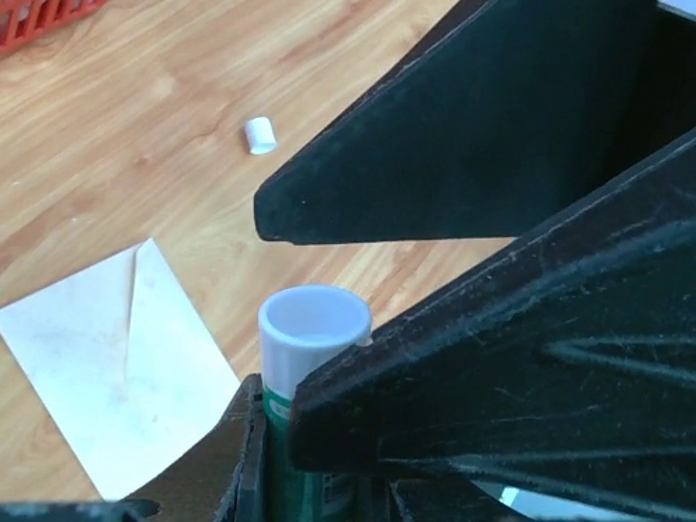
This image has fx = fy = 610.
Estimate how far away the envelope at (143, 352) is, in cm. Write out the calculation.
True span ≈ 11.0 cm
Opposite edges: (48, 410), (199, 319)
Span in pixels = sqrt((199 - 48)^2 + (410 - 319)^2) = 176 px
Distance from the camera = focal length * true span / span in pixels = 610 * 11.0 / 176 = 38.1 cm
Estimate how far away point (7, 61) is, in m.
0.395
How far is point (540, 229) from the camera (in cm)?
7.4
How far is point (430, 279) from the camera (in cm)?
51.7
